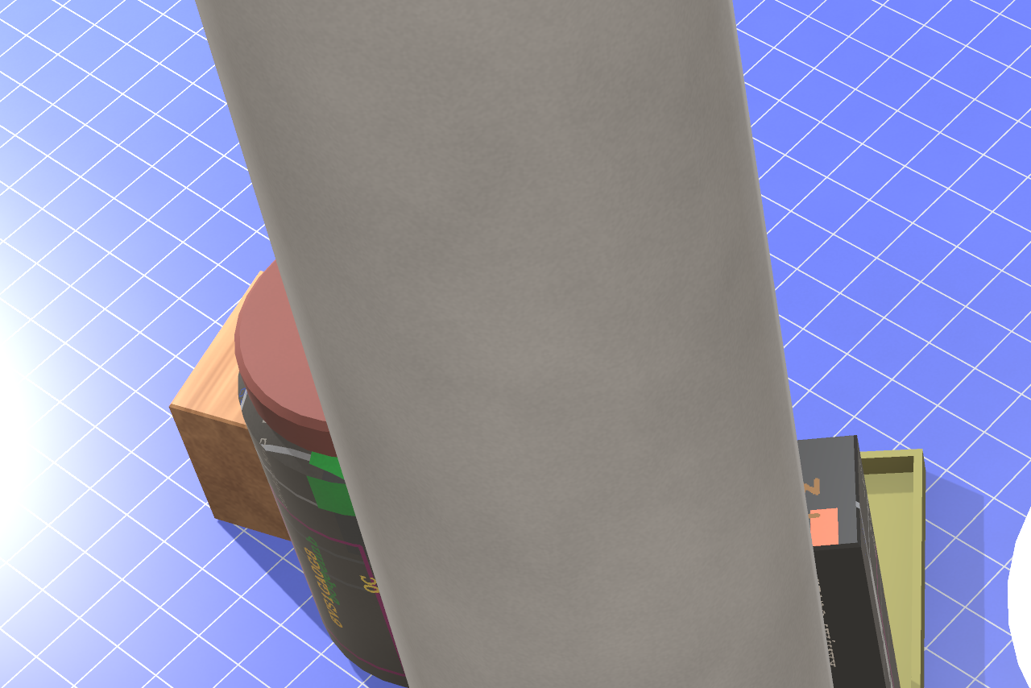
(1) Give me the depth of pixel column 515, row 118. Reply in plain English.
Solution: Somewhere near 47.0 cm.
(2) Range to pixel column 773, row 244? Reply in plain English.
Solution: Somewhere near 107.8 cm.
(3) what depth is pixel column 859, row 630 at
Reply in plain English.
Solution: The camera is 81.9 cm from pixel column 859, row 630.
